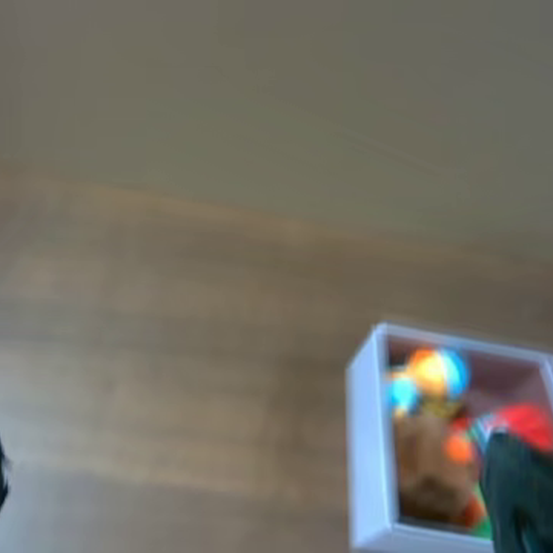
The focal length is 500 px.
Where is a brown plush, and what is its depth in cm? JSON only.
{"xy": [437, 481], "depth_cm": 39.5}
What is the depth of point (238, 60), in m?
0.54
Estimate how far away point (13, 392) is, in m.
0.49
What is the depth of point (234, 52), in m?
0.53
